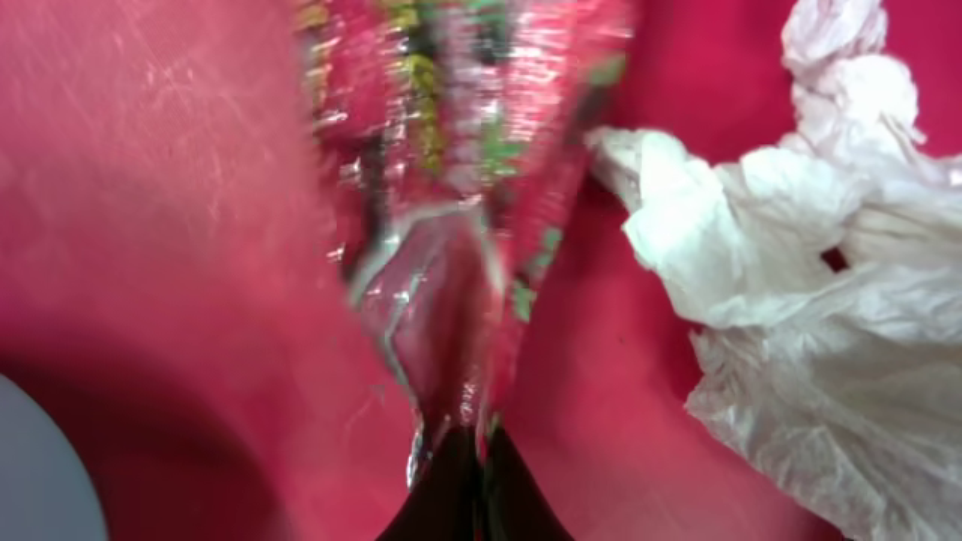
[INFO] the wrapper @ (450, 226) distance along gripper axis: 1.1 cm
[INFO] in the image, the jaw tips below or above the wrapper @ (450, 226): Below
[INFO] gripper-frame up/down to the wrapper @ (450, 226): Up: 4.2 cm
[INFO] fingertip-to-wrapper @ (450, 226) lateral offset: Left: 0.5 cm
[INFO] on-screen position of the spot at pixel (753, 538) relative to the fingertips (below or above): Below
